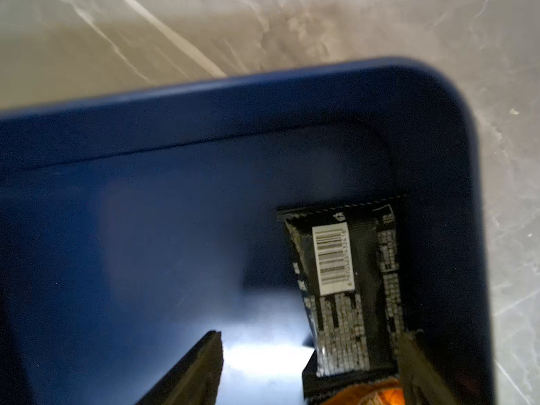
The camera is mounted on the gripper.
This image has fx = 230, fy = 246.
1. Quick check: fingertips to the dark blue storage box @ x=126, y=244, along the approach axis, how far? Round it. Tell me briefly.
1 inch or so.
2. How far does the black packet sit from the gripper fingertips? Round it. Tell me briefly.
approx 1 inch
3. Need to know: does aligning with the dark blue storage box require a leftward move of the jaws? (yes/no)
Yes.
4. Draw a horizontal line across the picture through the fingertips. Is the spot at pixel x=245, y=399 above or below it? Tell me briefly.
In the picture, the spot at pixel x=245, y=399 is below the fingertips.
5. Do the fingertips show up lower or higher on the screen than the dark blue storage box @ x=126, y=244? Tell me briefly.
In the 2D image, the fingertips appear lower than the dark blue storage box @ x=126, y=244.
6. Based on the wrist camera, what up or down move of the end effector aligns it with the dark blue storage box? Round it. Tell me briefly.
1 inch up in the tool frame.
